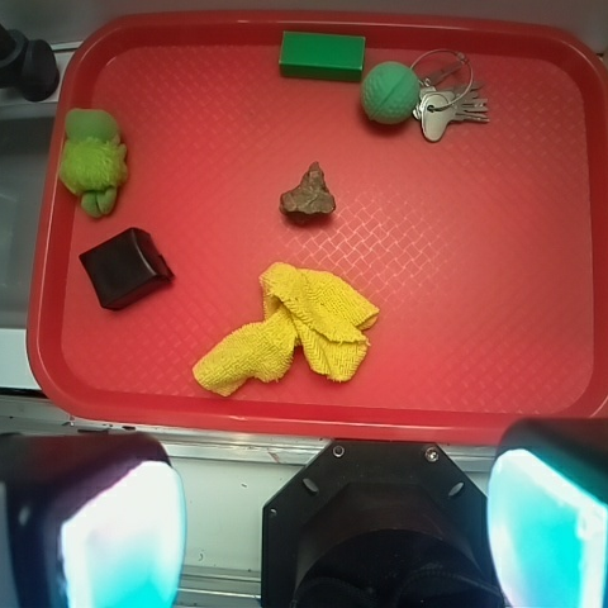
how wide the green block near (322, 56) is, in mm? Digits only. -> 33
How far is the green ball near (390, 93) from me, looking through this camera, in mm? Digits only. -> 280
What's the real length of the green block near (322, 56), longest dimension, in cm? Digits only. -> 6.1
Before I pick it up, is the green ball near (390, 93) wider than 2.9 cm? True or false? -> true
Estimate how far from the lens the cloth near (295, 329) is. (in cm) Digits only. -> 26.0
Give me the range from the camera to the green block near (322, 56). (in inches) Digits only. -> 11.7
